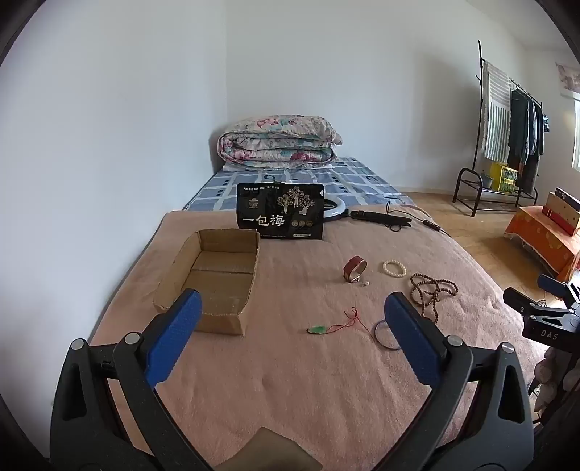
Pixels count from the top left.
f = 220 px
Which side of the black metal clothes rack seen at (x=478, y=185) do I nudge, right or left, so it ends up closer to the middle of the image?
right

Rotating the image by a half turn, which half holds the black metal clothes rack seen at (x=478, y=185), right or left?
left

